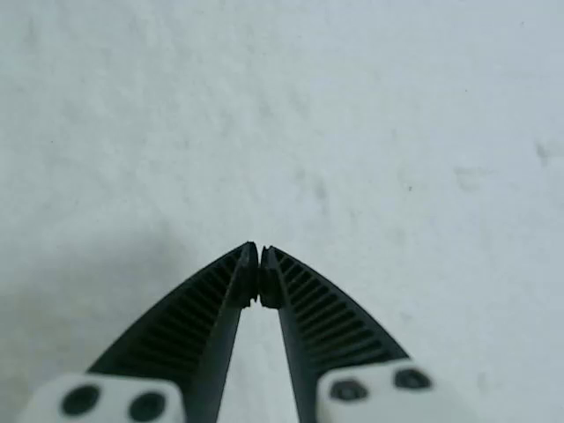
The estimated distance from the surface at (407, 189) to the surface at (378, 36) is 9.0 centimetres.
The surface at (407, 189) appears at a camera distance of 20.8 centimetres.
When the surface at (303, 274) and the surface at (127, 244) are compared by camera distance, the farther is the surface at (127, 244).
